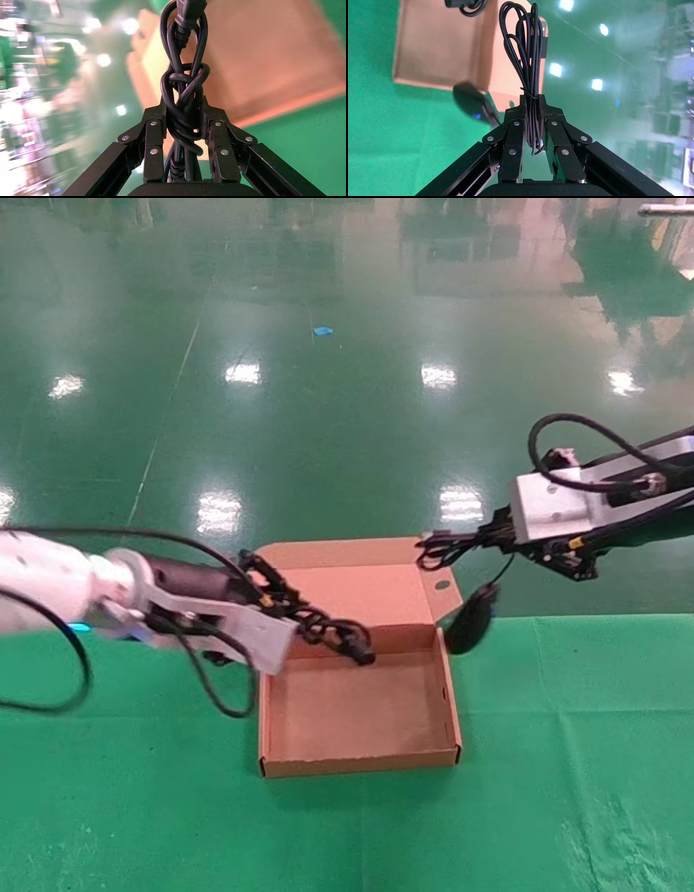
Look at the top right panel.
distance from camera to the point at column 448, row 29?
Roughly 0.389 m
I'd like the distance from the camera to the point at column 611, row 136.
Roughly 0.827 m
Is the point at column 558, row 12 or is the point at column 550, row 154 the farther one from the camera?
The point at column 558, row 12
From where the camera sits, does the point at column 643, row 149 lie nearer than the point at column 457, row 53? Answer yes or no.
No
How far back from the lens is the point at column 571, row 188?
Roughly 0.064 m
